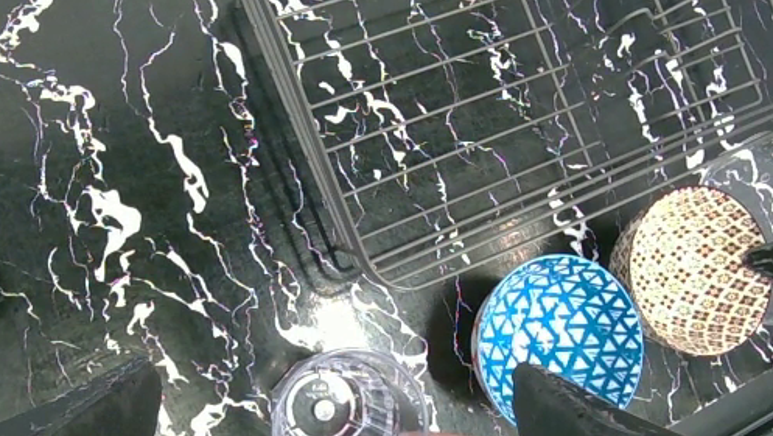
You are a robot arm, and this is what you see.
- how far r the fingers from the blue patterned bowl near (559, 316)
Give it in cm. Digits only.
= 30.5
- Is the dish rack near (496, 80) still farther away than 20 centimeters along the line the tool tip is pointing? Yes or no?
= yes
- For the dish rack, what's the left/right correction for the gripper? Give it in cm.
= 11.1 to the right
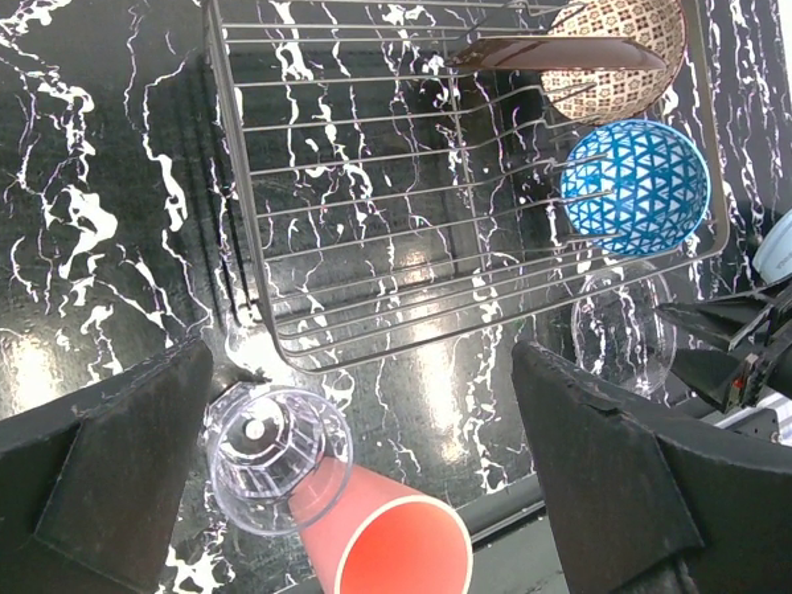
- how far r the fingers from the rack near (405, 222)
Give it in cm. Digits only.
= 29.3
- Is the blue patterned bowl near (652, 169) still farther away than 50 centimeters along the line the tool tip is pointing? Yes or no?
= no
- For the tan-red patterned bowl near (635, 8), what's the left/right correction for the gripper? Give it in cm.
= 21.2 to the right
